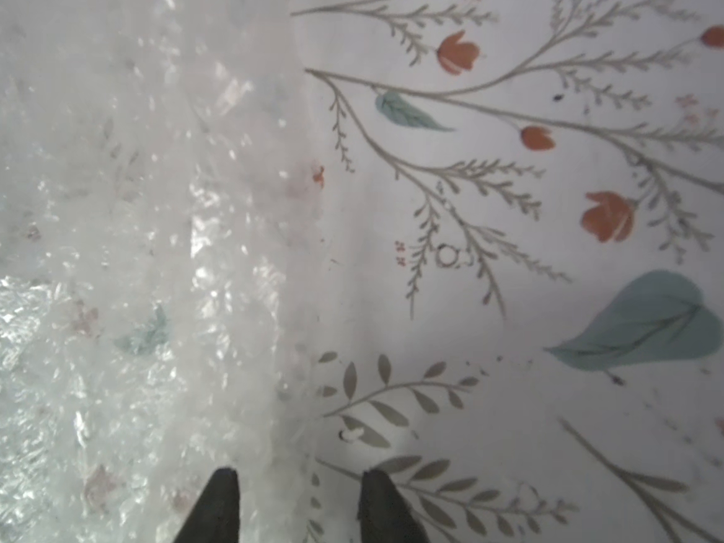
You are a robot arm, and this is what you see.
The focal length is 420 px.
- Compute the norm of the vector from the point at <366, 465> to the point at <172, 219>.
A: 14 cm
B: 9 cm
- B
- Compute the norm of the vector from the point at <547, 250> to the point at <625, 17>.
A: 4 cm
B: 6 cm
- B
- Compute the norm of the vector from the point at <294, 79> to the point at <189, 290>.
A: 7 cm
B: 4 cm
- A
- The point at <172, 219> — depth?
A: 13 cm
B: 7 cm
- A
- Let me know the depth of the point at <294, 79>.
A: 6 cm
B: 13 cm
- B
- please estimate depth for the point at <547, 250>
A: 6 cm
B: 4 cm
C: 11 cm
- C
